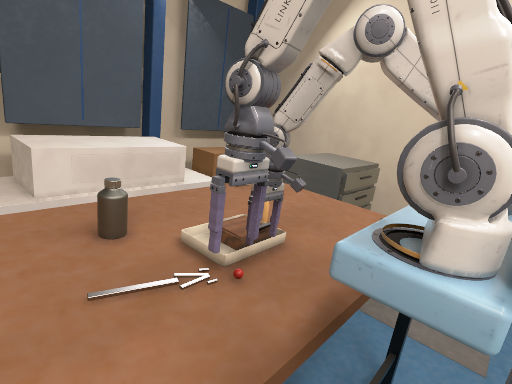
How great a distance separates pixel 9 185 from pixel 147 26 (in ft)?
6.218

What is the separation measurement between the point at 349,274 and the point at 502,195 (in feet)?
0.542

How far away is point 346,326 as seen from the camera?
80.18 inches

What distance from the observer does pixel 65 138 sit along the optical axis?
2.445 meters

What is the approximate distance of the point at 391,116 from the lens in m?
3.381

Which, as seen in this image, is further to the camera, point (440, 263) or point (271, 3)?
point (271, 3)

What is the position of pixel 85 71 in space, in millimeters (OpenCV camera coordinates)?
(-1471, -1039, 2654)

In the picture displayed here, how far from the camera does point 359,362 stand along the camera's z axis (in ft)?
5.738

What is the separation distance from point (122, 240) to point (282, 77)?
382.0 cm

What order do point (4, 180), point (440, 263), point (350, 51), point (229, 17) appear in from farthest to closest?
point (229, 17), point (4, 180), point (350, 51), point (440, 263)

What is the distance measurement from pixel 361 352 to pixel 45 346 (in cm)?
176.5

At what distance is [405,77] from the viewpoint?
0.596 m

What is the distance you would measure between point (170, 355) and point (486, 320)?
1.609 ft

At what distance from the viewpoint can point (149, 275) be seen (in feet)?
2.580

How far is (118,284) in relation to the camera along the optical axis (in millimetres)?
734

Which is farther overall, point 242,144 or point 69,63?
point 69,63

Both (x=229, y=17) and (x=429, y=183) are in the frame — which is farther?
(x=229, y=17)

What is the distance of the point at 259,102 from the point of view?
43.0 cm

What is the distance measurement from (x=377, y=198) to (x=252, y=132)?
11.369ft

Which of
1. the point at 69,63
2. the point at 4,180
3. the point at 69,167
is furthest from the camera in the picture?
the point at 69,63

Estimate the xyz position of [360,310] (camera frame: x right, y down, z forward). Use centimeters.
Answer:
(75.3, 85.4, 221.8)

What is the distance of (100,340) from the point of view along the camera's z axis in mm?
566

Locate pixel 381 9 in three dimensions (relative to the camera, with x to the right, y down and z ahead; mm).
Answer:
(232, -338, 569)
